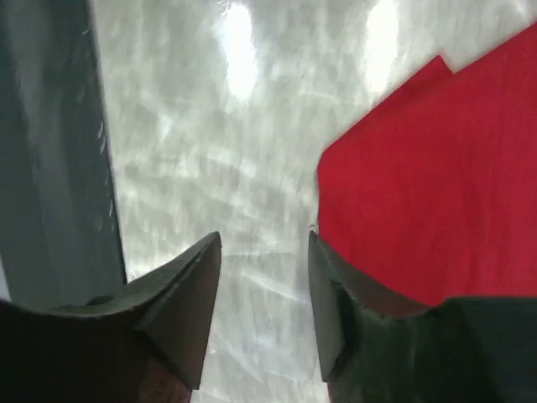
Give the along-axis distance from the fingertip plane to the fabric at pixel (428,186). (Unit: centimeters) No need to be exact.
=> The gripper's remaining advance to be level with the fabric is 7 centimeters.
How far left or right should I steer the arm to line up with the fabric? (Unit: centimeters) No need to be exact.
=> To line the gripper up with the fabric, it needs to move 11 centimeters to the right.
